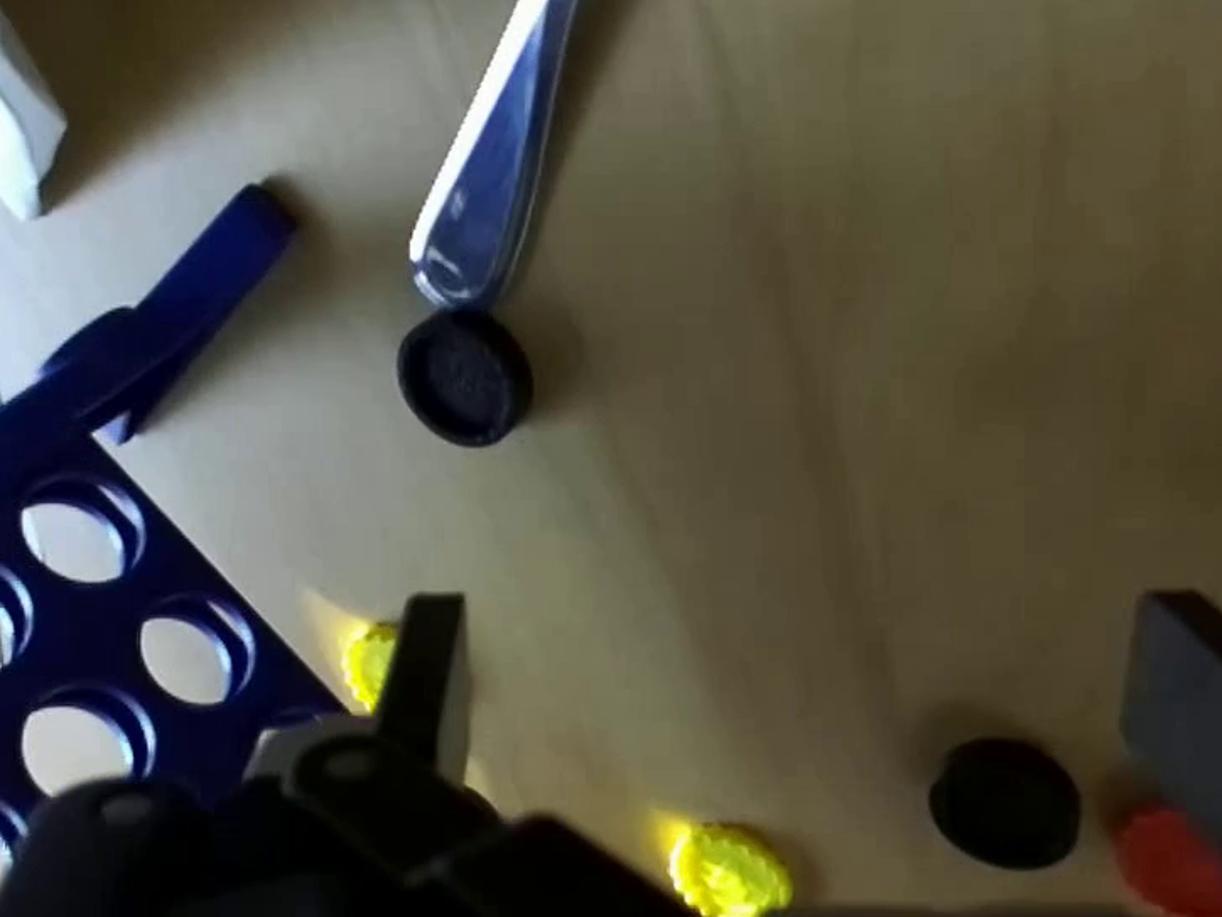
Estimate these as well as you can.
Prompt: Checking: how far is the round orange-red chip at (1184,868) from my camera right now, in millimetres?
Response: 255

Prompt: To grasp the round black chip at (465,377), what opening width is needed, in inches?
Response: 1.2

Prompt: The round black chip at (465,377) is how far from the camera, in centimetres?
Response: 27.3

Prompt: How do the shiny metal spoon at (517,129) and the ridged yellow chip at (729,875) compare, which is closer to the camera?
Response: shiny metal spoon

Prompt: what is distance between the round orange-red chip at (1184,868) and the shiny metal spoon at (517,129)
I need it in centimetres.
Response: 20.1

